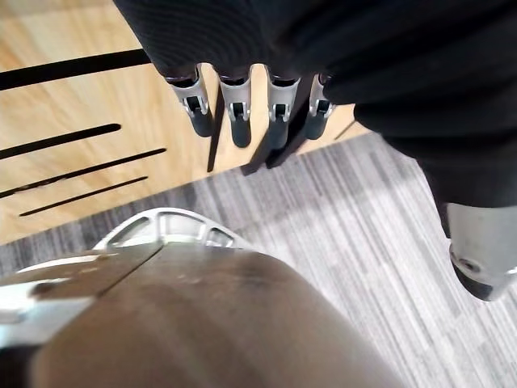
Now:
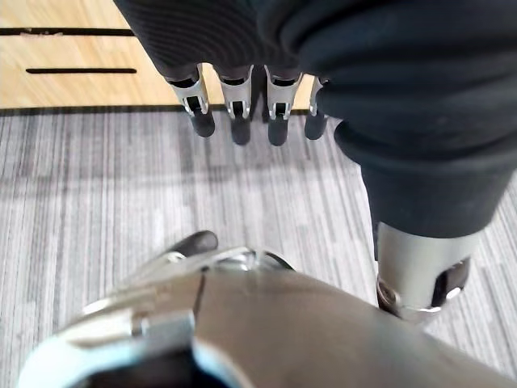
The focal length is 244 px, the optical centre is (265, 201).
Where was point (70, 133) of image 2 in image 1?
[72, 242]
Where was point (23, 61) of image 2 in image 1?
[17, 210]
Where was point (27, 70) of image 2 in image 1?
[20, 215]
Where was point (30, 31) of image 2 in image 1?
[26, 187]
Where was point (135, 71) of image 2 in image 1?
[145, 177]
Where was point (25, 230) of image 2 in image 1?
hidden
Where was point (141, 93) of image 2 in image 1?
[150, 190]
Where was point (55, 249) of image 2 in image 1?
hidden
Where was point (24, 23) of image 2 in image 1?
[20, 185]
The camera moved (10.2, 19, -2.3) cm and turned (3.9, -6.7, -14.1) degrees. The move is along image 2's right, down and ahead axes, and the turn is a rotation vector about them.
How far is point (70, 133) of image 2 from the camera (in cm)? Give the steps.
In image 1: (72, 242)
Lens distortion: small
Corrected for the turn = (72, 242) rotated by (-3.9, 6.7, 14.1) degrees = (108, 213)
Parallax in y = 213 - 133 = 80 px
Pixels from centre = 213 - 201 = 12 px
Depth = (focal length × move down - pixels from centre × move ahead) / parallax = (244 × 19 - 12 × (-2.3)) / 80 = (4636 - (-27.6)) / 80 = 4663.6 / 80 = 58.3 cm
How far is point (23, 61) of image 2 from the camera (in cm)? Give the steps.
In image 1: (17, 210)
Lens distortion: small
Corrected for the turn = (17, 210) rotated by (-3.9, 6.7, 14.1) degrees = (72, 173)
Parallax in y = 173 - 61 = 112 px
Pixels from centre = 173 - 201 = -28 px
Depth = (focal length × move down - pixels from centre × move ahead) / parallax = (244 × 19 - (-28) × (-2.3)) / 112 = (4636 - 64.4) / 112 = 4571.6 / 112 = 40.8 cm
